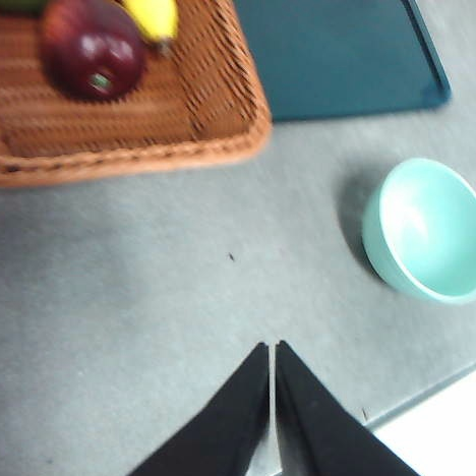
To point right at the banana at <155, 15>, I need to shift 3.2 in left and 4.2 in up.
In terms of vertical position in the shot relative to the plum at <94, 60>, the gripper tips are further down.
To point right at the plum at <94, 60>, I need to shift 4.3 in left and 3.0 in up.
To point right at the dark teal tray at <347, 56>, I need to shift 2.9 in right and 3.4 in up.
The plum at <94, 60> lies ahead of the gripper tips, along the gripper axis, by 7.7 in.
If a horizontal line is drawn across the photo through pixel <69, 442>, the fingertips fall above it.
